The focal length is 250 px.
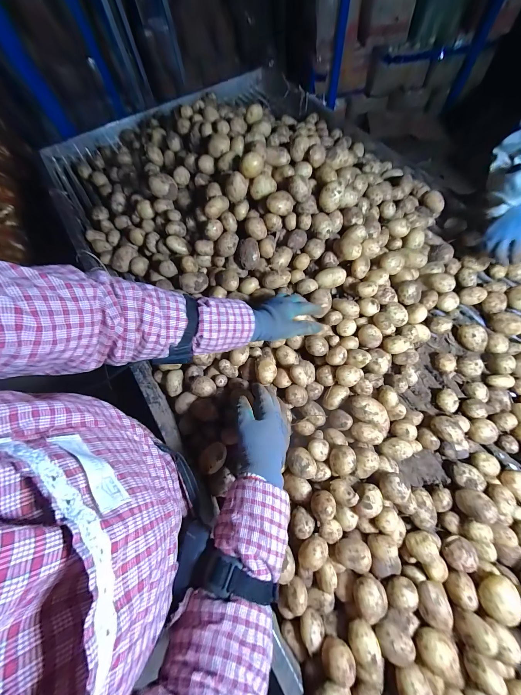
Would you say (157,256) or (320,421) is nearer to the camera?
(320,421)

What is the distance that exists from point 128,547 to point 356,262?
0.581 metres

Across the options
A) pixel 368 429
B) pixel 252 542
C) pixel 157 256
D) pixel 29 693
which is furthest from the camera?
pixel 157 256

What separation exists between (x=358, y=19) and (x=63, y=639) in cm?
290.9

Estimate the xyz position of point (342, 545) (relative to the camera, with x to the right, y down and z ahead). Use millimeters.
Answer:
(129, 311, 399)

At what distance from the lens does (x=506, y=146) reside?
58.1 cm

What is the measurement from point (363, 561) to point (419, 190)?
2.937 ft

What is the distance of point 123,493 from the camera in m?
0.180

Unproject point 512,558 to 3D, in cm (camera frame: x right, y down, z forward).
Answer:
(40.0, 33.6, 40.4)

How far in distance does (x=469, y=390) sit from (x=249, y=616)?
56.3 centimetres

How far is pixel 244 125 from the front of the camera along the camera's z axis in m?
0.665

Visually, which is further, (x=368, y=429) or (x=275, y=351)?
(x=275, y=351)

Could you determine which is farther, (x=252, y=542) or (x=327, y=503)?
(x=327, y=503)

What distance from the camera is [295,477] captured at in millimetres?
460

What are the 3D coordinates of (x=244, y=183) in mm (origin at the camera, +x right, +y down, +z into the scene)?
(-37, -380, 589)

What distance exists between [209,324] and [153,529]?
0.259m

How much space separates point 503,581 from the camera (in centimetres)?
36.9

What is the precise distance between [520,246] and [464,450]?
44.6 cm

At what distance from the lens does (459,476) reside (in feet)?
1.518

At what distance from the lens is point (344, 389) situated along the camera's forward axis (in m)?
0.516

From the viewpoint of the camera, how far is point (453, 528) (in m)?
0.431

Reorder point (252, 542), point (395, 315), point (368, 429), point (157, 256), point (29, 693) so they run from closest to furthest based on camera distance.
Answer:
point (29, 693) → point (252, 542) → point (368, 429) → point (395, 315) → point (157, 256)

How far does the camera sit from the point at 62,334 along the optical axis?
23.8 centimetres
